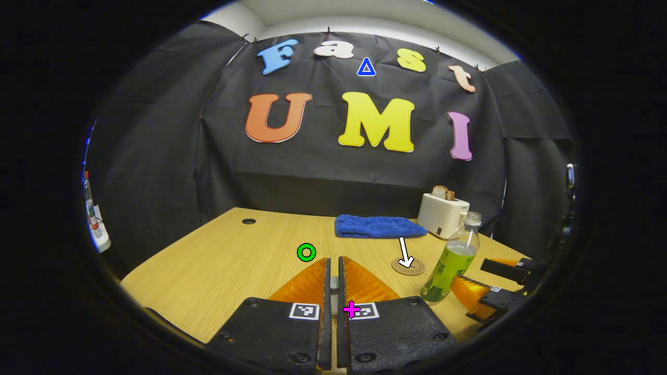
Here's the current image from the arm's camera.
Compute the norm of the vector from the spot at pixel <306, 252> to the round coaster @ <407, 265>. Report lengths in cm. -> Approx. 25.8 cm
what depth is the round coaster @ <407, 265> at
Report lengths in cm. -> Approx. 33.6 cm
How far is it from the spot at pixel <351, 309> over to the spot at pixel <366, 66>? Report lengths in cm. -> Approx. 99.4 cm
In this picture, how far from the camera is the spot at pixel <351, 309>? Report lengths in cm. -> Approx. 6.3 cm
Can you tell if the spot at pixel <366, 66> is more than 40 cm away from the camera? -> Yes
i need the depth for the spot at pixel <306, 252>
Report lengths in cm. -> Approx. 39.4 cm
